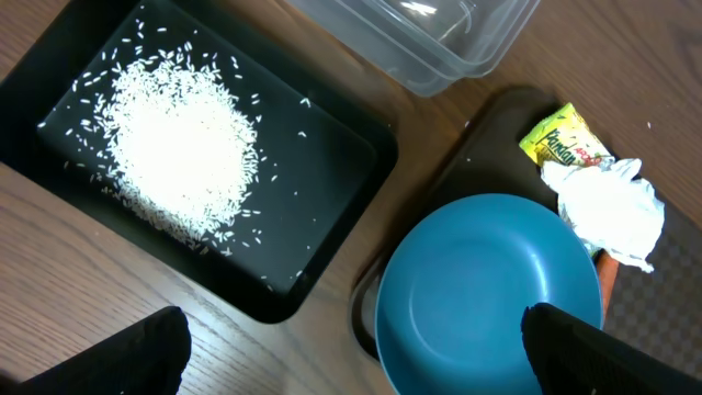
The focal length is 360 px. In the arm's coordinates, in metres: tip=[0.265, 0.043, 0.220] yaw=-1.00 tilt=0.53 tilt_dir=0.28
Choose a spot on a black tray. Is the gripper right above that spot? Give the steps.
Black tray: pixel (330, 166)
Going straight down, the gripper lands at: (310, 246)
Error right in the image ~ 0.017 m
Error up in the image ~ 0.073 m
Image right, in the arm's axes = (cos(yaw), sin(yaw)) = (cos(-1.00), sin(-1.00)) = (0.540, -0.841)
Image up, in the arm's axes = (-sin(yaw), cos(yaw)) = (0.841, 0.540)
Move = error right * image right + error up * image up = 0.017 * (0.540, -0.841) + 0.073 * (0.841, 0.540) = (0.071, 0.025) m
Target = tip + move = (0.265, 0.043) + (0.071, 0.025) = (0.336, 0.068) m
Length of the move = sqrt(0.071**2 + 0.025**2) = 0.075 m
Lined up (within 0.02 m)? 0.075 >= 0.02, so no
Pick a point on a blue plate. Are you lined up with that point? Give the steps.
Blue plate: pixel (490, 258)
Going straight down, the gripper lands at: (310, 246)
Error right in the image ~ 0.172 m
Error up in the image ~ -0.011 m
Image right, in the arm's axes = (cos(yaw), sin(yaw)) = (cos(-1.00), sin(-1.00)) = (0.540, -0.841)
Image up, in the arm's axes = (-sin(yaw), cos(yaw)) = (0.841, 0.540)
Move = error right * image right + error up * image up = 0.172 * (0.540, -0.841) + (-0.011) * (0.841, 0.540) = (0.084, -0.151) m
Target = tip + move = (0.265, 0.043) + (0.084, -0.151) = (0.349, -0.108) m
Length of the move = sqrt(0.084**2 + (-0.151)**2) = 0.173 m
Lined up (within 0.02 m)? 0.173 >= 0.02, so no
